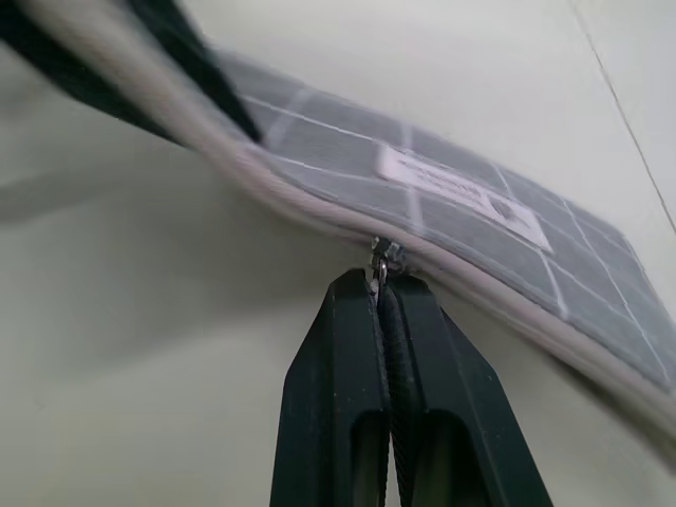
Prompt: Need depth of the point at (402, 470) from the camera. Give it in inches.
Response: 2.5

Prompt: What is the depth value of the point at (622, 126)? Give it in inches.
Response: 9.5

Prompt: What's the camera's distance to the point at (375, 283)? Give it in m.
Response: 0.085

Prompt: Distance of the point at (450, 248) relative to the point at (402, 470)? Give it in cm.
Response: 4.4

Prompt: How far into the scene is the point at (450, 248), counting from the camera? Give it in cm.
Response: 8.8

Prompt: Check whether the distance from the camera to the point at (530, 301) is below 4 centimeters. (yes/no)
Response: No

